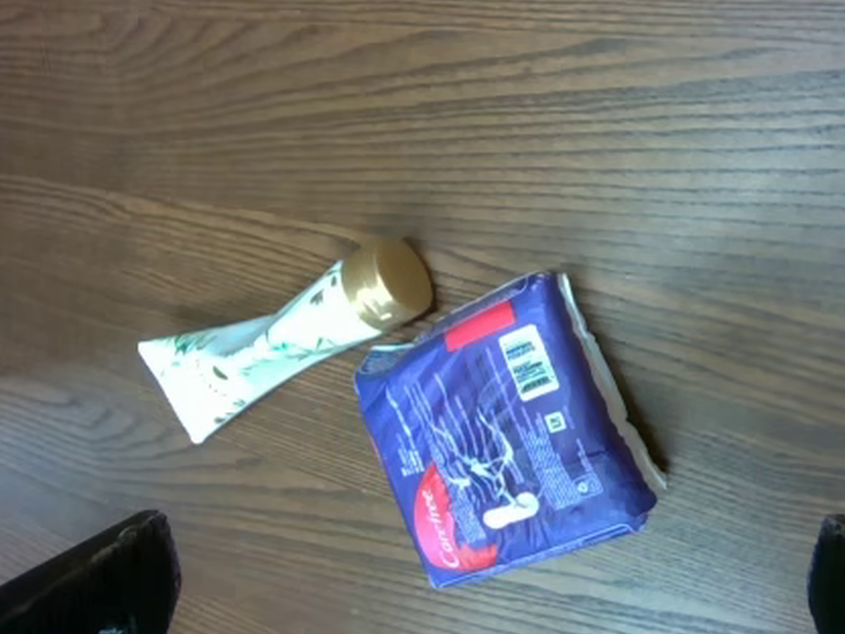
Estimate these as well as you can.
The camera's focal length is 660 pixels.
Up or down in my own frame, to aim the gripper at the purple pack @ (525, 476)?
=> For pointing at the purple pack @ (525, 476), the required vertical shift in the gripper's frame is down.
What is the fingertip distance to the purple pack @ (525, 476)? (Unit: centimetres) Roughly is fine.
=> The purple pack @ (525, 476) lies roughly 22 centimetres from the fingertips.
